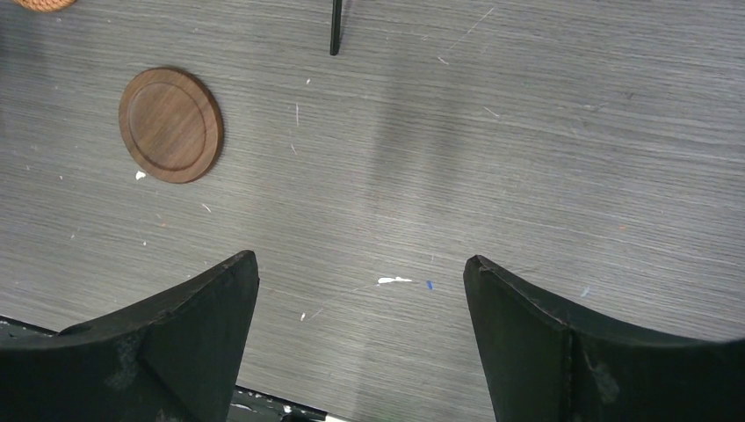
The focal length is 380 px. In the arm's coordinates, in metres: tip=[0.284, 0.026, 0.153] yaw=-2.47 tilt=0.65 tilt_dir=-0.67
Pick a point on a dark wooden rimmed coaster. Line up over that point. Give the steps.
Dark wooden rimmed coaster: at (169, 112)
Where the gripper would land: (396, 194)
Error right in the image ≈ -0.179 m
Error up in the image ≈ 0.062 m
Image right, in the arm's axes = (cos(yaw), sin(yaw)) = (cos(-2.47), sin(-2.47)) = (-0.783, -0.622)
Image up, in the arm's axes = (-sin(yaw), cos(yaw)) = (0.622, -0.783)
Move = error right × image right + error up × image up = -0.179 × (-0.783, -0.622) + 0.062 × (0.622, -0.783) = (0.179, 0.063) m
Target = tip + move = (0.284, 0.026) + (0.179, 0.063) = (0.463, 0.089) m
Length of the move = √(0.179² + 0.063²) = 0.190 m
Already lined up (within 0.02 m)? 0.190 ≥ 0.02, so no
